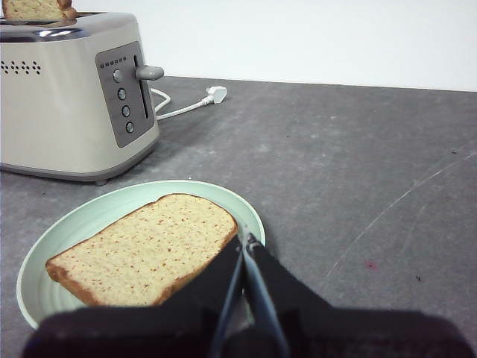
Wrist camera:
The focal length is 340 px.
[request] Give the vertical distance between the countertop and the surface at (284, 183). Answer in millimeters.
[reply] 0 millimeters
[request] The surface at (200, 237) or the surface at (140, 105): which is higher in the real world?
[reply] The surface at (140, 105)
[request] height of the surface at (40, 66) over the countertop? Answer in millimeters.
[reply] 148 millimeters
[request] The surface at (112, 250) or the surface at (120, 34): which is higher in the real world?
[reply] The surface at (120, 34)
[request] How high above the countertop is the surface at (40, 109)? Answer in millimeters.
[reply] 103 millimeters
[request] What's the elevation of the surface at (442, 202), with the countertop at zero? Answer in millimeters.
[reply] 0 millimeters
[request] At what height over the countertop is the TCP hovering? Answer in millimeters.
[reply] 127 millimeters
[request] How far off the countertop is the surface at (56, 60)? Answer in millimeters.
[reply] 152 millimeters
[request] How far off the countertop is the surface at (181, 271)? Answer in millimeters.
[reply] 22 millimeters
